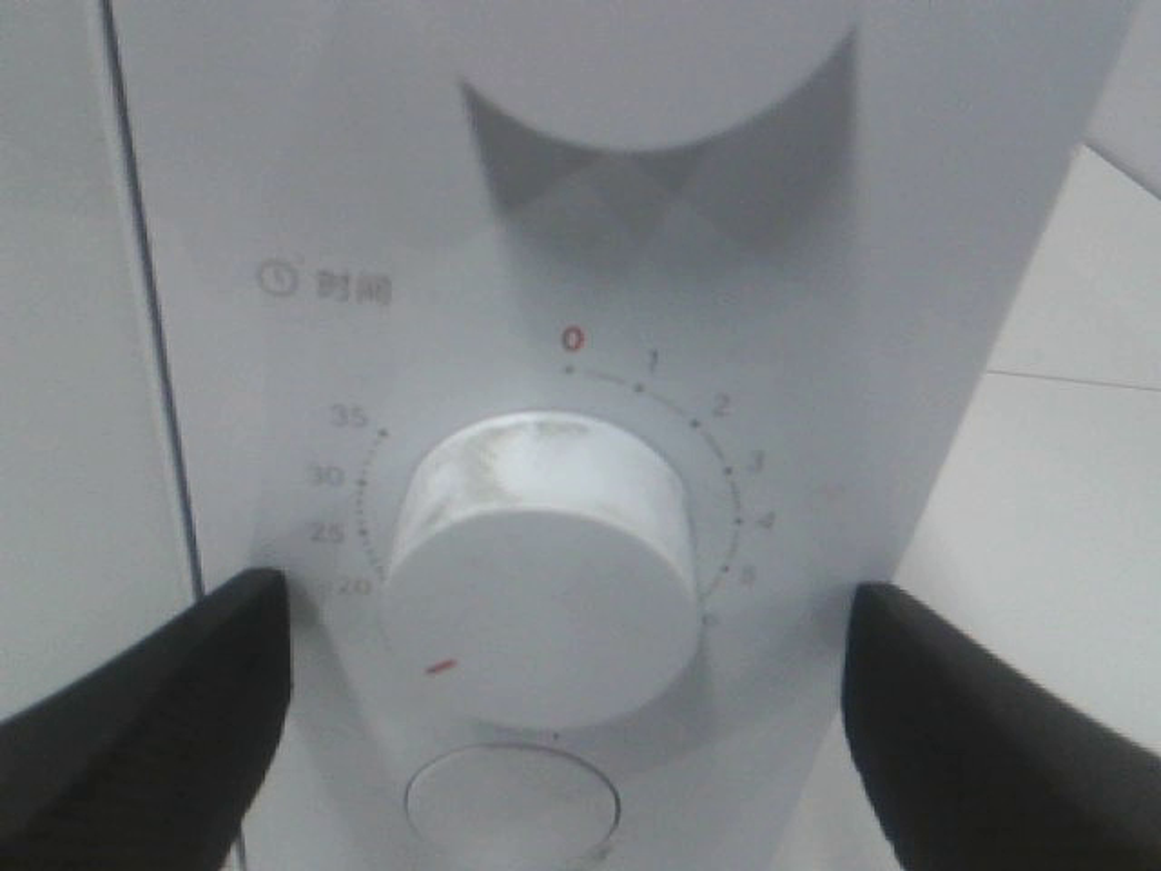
In terms of distance from the camera, is the red zero closer or farther than the flat round white button?
Answer: closer
Would the gripper, opening to 10 mm, be too small for the white round timer dial? True or false?
Answer: true
compared to the flat round white button, is the white round timer dial closer to or farther from the camera?
Answer: closer
Work out the camera-relative left/right, up/down and forward/back move that takes the short red dash at x=436, y=666 to the spot where the red zero at x=572, y=338 is.
Answer: 16 mm right; 38 mm up; 6 mm back
In the wrist camera image, which vertical direction is the white round timer dial from the flat round white button? Reply with down or up.
Answer: up
